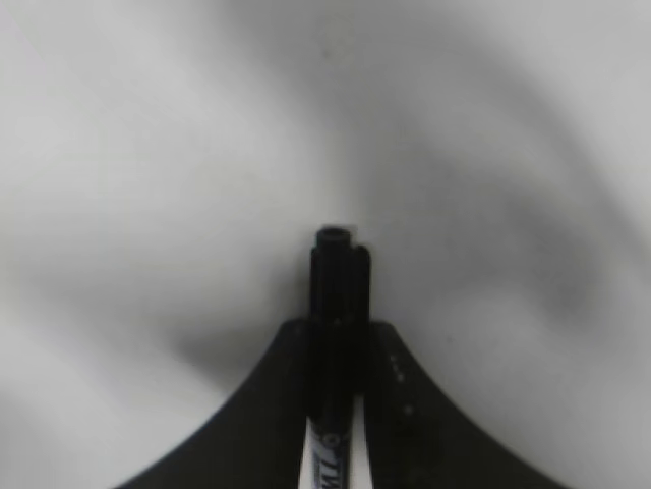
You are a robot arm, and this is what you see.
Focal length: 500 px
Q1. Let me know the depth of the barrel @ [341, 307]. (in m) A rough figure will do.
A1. 0.11 metres.

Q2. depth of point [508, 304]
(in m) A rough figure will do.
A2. 0.12 metres.

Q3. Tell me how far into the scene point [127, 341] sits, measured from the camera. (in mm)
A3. 120 millimetres.

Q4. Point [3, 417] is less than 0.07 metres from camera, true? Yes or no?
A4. No.

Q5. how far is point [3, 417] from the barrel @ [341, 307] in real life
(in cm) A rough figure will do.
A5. 9 centimetres.

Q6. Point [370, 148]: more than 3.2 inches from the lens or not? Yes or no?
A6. Yes.

